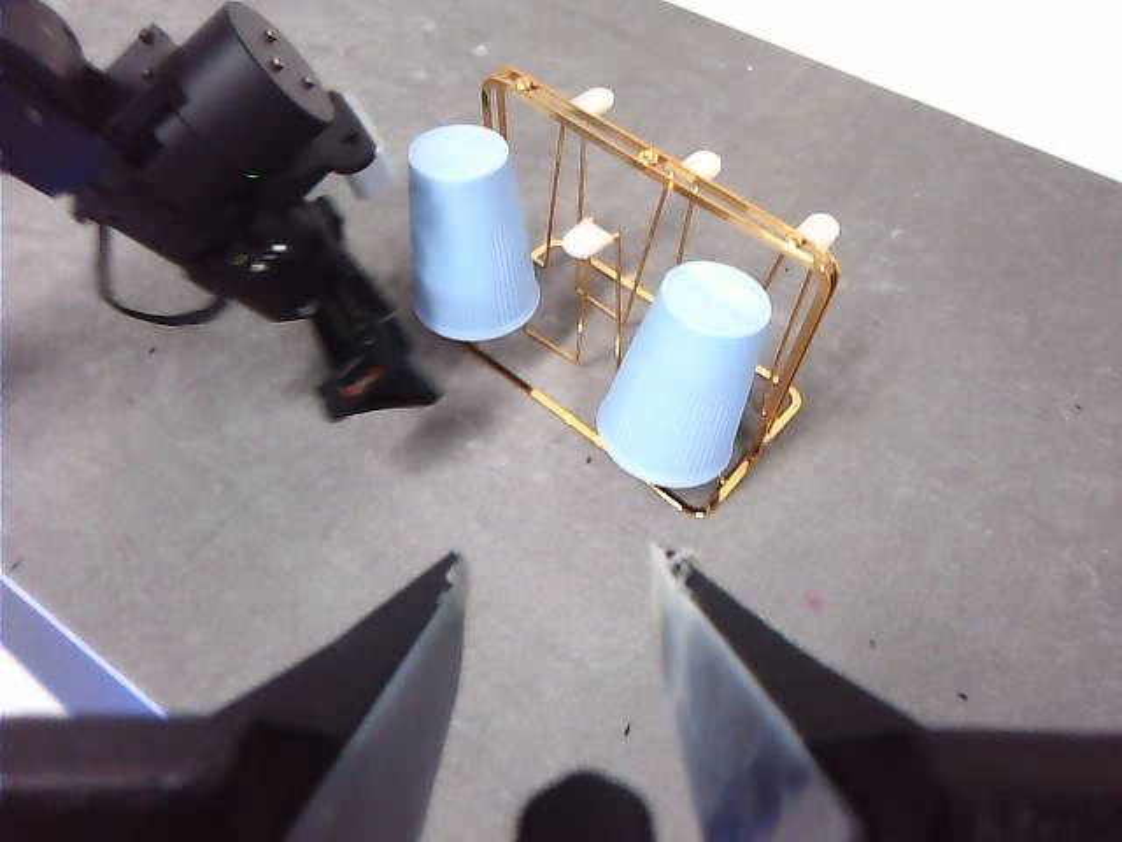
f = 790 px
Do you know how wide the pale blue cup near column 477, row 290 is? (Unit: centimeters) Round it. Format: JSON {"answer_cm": 7}
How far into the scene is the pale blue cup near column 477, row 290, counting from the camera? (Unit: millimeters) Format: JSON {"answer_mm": 468}
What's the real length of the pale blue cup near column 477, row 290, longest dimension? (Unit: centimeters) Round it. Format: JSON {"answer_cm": 13}
